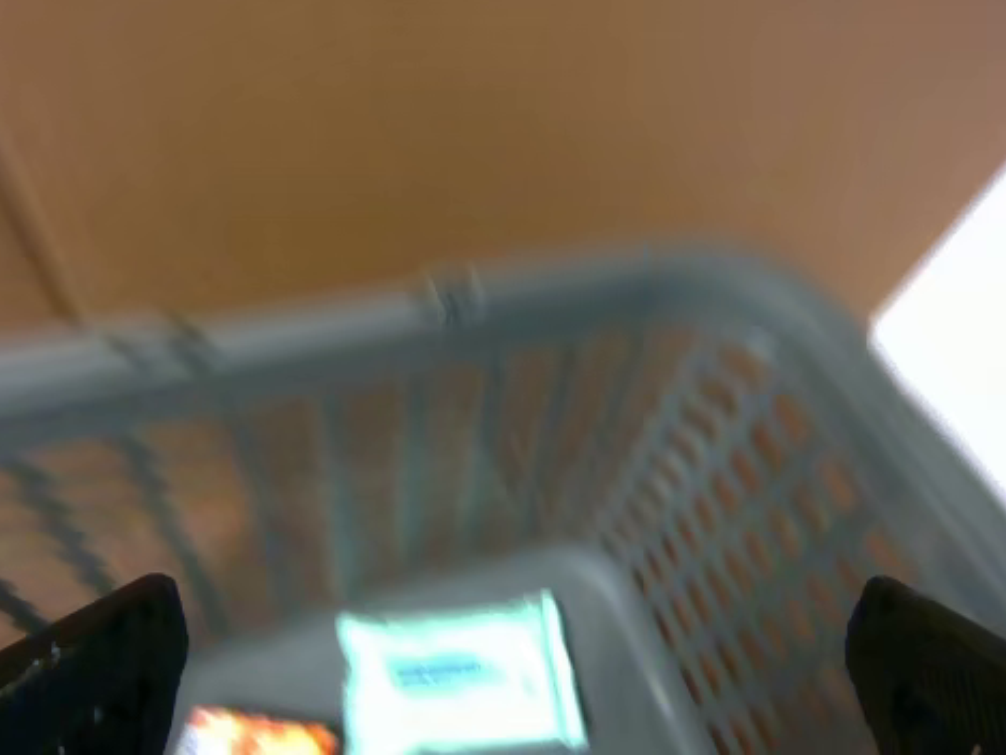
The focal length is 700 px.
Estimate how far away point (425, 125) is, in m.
0.259
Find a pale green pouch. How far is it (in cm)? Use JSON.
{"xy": [460, 672], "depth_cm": 38.6}
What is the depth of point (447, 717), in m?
0.371
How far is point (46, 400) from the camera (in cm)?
19.6
